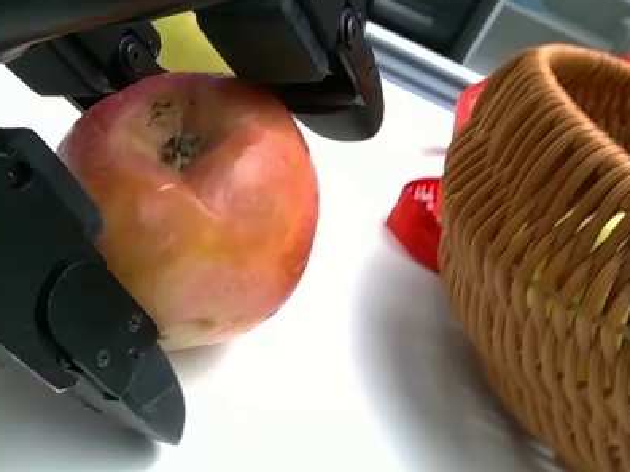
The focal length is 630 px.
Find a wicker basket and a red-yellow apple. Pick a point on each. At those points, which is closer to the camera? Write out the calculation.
Wicker basket: pixel (595, 239), depth ≈ 14.9 cm
Red-yellow apple: pixel (202, 208), depth ≈ 12.5 cm
Depths: 12.5 < 14.9
Closer: red-yellow apple
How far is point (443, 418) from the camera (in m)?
0.179
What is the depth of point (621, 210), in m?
0.146
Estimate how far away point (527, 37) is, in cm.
371.6
